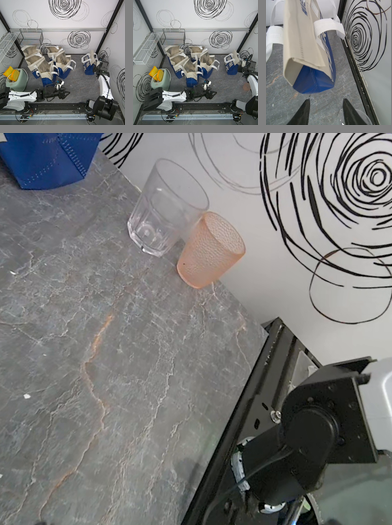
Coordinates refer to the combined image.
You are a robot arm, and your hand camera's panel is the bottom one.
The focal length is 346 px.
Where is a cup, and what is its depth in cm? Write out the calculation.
Position in the image: (210, 249)
Edge pixels: (187, 238), (230, 268)
Span in the image = √((230 - 187)² + (268 - 238)²) = 52 px
Physical span ≈ 6.8 cm
Depth = focal length · physical span / span in the image = 346 · 6.8 / 52 = 45.2 cm
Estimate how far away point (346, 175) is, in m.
0.481
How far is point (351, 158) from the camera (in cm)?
47.2
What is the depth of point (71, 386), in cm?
29.5
